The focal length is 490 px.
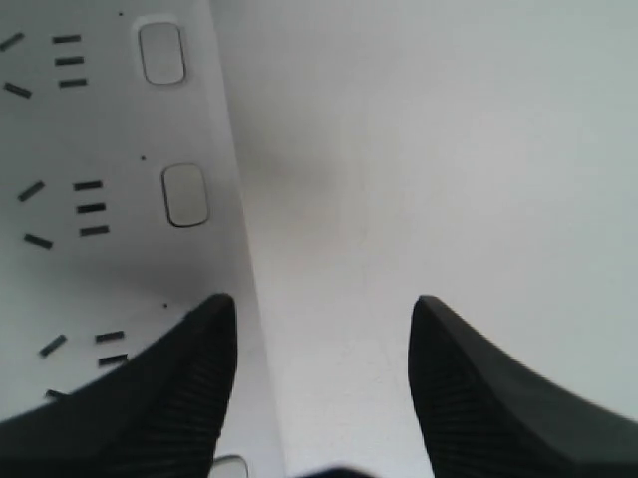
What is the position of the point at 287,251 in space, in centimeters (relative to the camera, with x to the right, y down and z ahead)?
(-1.1, 1.2, 17.3)

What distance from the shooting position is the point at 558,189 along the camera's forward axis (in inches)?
7.59

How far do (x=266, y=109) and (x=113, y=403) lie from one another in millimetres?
124

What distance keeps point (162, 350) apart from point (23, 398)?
0.071 metres

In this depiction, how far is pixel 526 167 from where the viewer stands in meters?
0.191

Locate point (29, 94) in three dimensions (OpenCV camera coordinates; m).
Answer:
(-0.080, -0.034, 0.137)

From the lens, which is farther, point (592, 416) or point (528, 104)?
point (528, 104)

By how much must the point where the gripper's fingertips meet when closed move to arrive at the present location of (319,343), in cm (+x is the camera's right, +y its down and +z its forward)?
(-0.1, 1.1, 5.3)

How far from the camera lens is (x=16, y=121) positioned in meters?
0.136

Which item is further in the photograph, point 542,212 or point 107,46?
point 542,212

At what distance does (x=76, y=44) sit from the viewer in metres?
0.141

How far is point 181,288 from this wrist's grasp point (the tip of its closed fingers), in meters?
0.048

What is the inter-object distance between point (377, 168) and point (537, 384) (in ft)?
0.369

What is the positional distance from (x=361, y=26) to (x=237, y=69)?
49mm

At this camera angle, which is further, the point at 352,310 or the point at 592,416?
the point at 352,310

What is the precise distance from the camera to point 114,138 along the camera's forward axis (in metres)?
0.140

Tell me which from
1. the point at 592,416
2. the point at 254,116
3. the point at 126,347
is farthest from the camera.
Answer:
the point at 254,116

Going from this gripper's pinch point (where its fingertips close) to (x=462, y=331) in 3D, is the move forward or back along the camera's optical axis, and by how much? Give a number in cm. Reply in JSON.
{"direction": "back", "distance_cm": 2.3}

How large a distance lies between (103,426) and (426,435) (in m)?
0.072

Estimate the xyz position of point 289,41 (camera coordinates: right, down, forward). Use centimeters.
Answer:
(-1.0, -6.3, 17.7)

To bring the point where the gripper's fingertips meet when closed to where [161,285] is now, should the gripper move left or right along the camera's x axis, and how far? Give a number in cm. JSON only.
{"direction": "left", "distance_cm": 4.6}

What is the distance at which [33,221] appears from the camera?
5.31 inches

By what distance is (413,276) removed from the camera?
0.594 feet

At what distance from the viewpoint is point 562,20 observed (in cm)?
19.7

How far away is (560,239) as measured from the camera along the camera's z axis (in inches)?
7.55

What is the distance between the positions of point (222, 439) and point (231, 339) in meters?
0.045

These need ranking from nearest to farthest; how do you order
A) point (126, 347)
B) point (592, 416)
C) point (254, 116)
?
point (592, 416) → point (126, 347) → point (254, 116)
